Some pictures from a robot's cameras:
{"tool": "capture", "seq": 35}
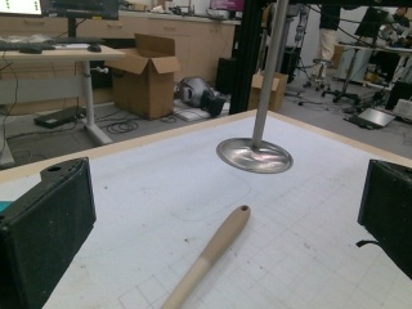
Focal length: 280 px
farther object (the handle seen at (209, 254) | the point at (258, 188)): The point at (258, 188).
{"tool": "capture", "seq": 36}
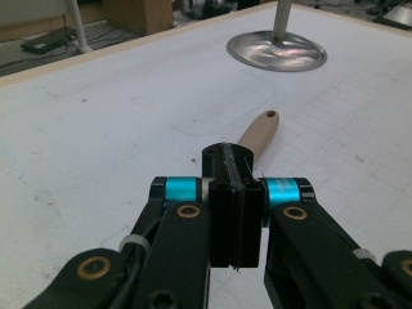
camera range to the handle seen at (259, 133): 25 centimetres.
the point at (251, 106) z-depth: 31 centimetres.
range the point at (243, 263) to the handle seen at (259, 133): 18 centimetres.
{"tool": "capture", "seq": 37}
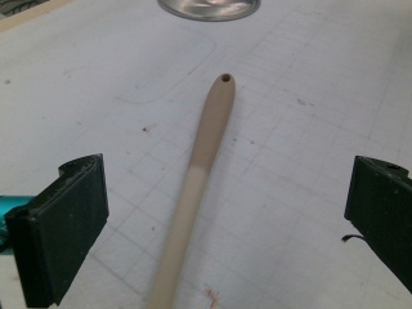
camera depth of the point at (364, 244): 18 centimetres.
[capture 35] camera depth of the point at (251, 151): 55 centimetres.
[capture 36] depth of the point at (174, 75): 36 centimetres.
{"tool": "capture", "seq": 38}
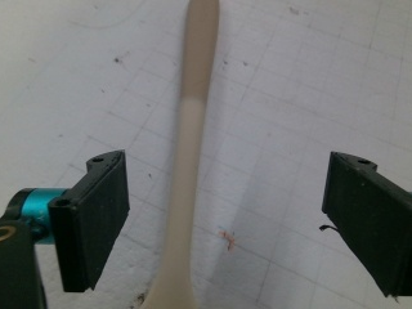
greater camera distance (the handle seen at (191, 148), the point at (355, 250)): The handle seen at (191, 148).
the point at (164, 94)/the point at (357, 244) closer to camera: The point at (357, 244).
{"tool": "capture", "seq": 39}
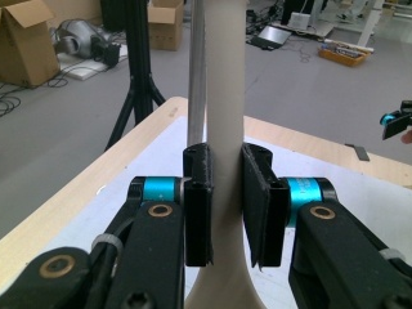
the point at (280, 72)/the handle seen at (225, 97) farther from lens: The point at (280, 72).
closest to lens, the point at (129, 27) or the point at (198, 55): The point at (198, 55).
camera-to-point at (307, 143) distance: 61 centimetres.
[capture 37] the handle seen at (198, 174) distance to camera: 21 centimetres.
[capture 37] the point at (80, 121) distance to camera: 24 centimetres.
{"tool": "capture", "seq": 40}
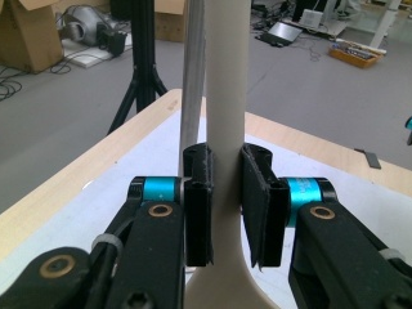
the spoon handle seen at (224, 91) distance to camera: 9 centimetres.
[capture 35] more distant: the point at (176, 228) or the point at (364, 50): The point at (364, 50).
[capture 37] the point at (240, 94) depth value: 27 centimetres.
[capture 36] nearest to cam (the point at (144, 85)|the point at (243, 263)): The point at (243, 263).
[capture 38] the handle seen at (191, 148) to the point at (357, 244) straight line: 10 centimetres.
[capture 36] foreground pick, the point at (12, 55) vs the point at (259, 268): The point at (259, 268).
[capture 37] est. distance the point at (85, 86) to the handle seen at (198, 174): 15 centimetres.
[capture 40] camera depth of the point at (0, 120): 147 centimetres.
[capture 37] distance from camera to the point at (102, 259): 17 centimetres.
